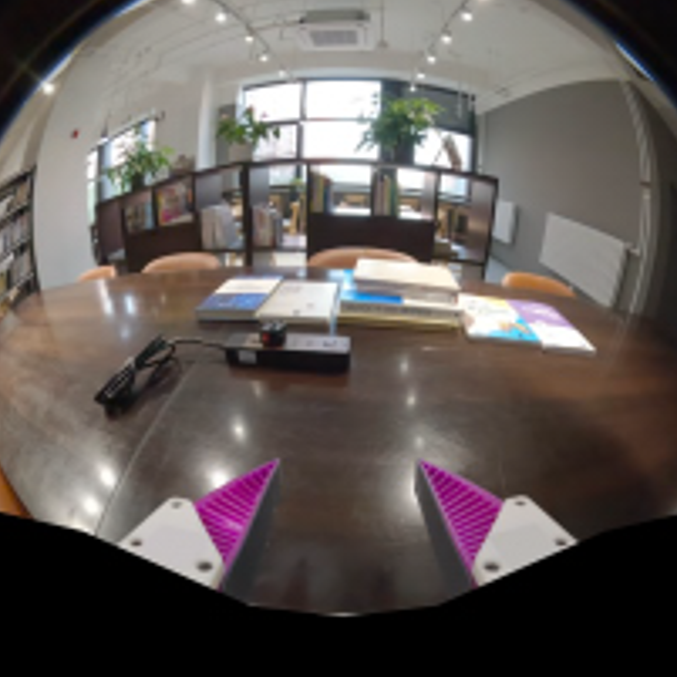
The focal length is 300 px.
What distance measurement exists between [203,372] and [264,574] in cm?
35.8

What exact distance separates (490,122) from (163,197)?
19.381ft

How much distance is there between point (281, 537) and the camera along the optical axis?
0.790 ft

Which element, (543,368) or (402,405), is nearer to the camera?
(402,405)

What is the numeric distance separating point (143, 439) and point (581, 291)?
146.70 inches

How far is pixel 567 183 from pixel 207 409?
13.716 feet

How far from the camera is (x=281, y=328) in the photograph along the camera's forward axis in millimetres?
486

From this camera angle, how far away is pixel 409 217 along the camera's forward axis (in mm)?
1623

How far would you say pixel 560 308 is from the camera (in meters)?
0.800

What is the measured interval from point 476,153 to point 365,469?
6725 millimetres

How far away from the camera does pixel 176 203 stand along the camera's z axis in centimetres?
184.6

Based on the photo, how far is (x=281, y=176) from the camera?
208.51 inches

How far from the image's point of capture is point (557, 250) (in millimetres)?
2789

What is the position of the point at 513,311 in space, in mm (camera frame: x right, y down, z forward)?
(477, -78, 702)

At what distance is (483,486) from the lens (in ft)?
0.943

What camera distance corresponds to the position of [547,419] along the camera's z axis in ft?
1.231

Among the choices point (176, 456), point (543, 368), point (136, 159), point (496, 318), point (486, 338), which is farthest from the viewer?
point (136, 159)

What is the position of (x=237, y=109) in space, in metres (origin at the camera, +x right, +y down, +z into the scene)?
(-2.305, -5.212, 4.789)

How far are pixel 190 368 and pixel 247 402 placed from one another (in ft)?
0.498

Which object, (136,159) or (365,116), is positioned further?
(365,116)

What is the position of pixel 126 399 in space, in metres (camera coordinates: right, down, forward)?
(-0.364, 0.099, 0.398)

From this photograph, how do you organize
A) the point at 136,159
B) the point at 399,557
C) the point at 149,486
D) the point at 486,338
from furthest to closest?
the point at 136,159, the point at 486,338, the point at 149,486, the point at 399,557
